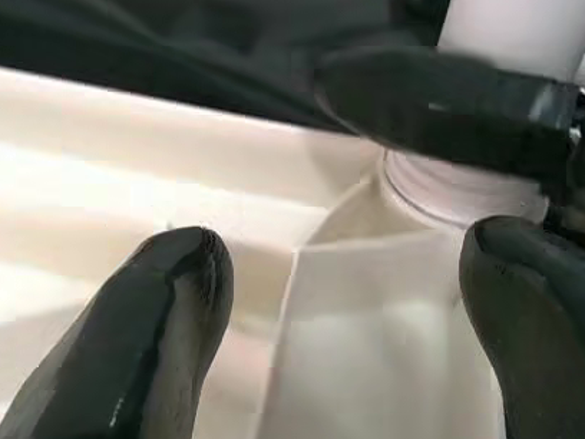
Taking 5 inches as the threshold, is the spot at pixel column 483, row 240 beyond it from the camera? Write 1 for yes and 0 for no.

0

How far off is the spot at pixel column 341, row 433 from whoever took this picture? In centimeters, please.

14 centimeters

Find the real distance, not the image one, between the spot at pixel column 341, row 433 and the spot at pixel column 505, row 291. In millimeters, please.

70 millimeters

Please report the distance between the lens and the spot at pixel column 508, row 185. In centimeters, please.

13 centimeters

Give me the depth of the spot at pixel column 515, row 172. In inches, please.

5 inches

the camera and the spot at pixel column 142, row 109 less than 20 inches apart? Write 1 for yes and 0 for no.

1

